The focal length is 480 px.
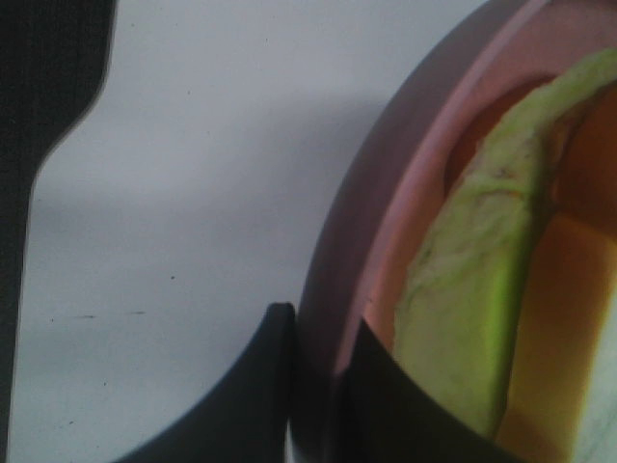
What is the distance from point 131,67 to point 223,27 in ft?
0.158

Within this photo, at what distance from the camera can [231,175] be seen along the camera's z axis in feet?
0.851

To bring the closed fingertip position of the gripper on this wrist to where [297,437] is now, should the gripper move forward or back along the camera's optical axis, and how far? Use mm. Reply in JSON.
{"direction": "back", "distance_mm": 26}

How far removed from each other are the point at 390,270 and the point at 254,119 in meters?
0.155

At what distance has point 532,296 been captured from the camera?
117 mm

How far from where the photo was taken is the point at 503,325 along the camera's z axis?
11.9cm

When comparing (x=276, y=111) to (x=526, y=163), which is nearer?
(x=526, y=163)

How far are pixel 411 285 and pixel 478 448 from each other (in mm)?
64

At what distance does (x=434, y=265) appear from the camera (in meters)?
0.122

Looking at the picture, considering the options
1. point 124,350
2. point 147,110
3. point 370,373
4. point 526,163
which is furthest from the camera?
point 124,350

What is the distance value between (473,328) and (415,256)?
0.023 meters

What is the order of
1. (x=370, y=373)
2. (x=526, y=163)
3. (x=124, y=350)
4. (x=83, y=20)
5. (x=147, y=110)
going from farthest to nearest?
1. (x=124, y=350)
2. (x=147, y=110)
3. (x=83, y=20)
4. (x=526, y=163)
5. (x=370, y=373)

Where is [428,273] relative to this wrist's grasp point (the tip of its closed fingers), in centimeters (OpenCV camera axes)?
(3.1, -1.6, 0.2)

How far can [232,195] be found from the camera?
0.861 ft

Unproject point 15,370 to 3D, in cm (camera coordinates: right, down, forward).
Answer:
(-14.1, 7.6, 23.5)

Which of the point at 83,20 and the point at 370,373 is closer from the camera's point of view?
the point at 370,373

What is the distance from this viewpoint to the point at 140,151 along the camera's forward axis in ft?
0.769

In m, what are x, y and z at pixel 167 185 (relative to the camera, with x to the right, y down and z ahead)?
(-0.071, -0.014, 0.245)

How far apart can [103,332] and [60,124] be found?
0.106 meters

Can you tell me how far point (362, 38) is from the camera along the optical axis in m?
0.274

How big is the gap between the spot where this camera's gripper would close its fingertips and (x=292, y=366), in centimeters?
2.4

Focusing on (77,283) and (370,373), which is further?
(77,283)

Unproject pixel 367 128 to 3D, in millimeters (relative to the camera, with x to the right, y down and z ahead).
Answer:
(36, -51, 292)

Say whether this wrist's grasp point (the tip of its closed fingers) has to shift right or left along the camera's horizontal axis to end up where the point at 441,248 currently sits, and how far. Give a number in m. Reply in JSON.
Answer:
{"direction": "right", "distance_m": 0.033}

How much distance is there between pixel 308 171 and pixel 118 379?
0.507 ft

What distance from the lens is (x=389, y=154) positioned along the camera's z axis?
8.8cm

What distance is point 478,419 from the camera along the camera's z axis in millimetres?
127
